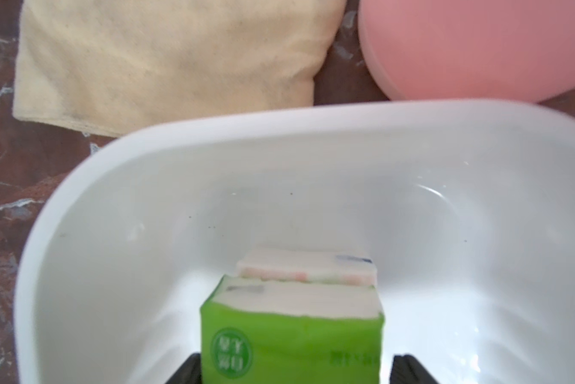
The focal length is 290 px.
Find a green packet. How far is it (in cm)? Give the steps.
Location: (290, 339)
Edge pixels: (201, 366), (379, 366)
Span in the image = 379 - 201 = 178 px
Physical span ≈ 4.3 cm
Distance from the camera = focal length · physical span / span in the image = 290 · 4.3 / 178 = 7.0 cm
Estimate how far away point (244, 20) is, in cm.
12.2
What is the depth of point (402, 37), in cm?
8.4
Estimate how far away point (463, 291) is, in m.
0.127
